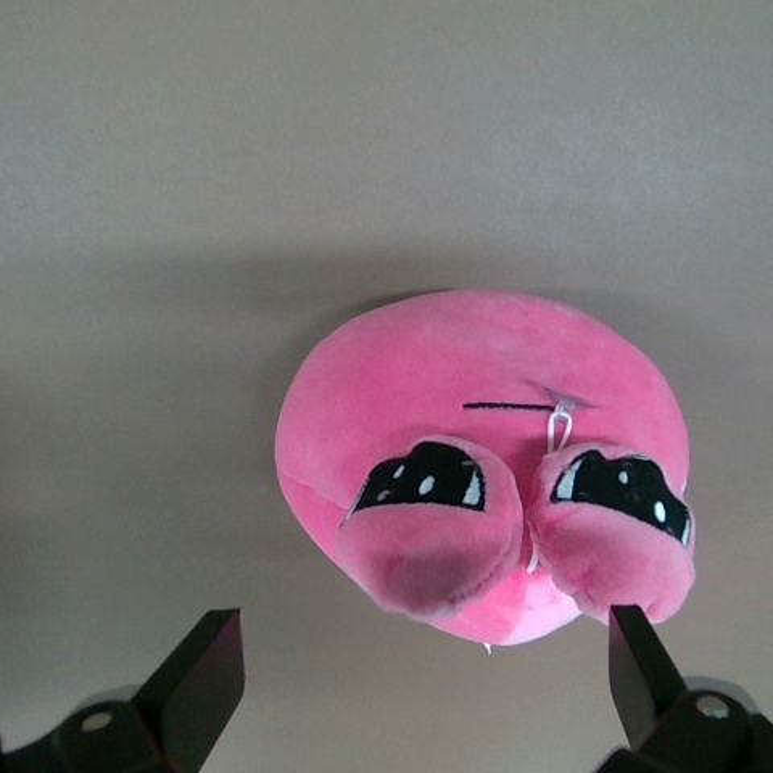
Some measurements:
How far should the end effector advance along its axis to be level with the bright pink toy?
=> 45 millimetres
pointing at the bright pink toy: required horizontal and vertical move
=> Right: 17 millimetres, up: 34 millimetres
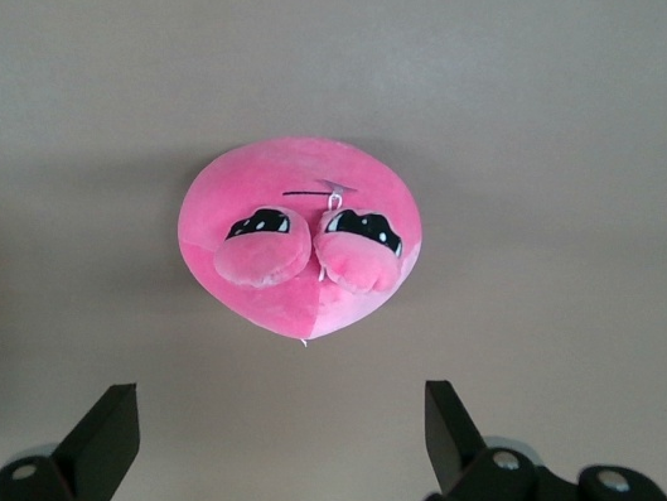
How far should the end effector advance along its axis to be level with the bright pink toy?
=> 128 millimetres
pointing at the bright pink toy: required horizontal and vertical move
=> Right: 3 millimetres, up: 35 millimetres
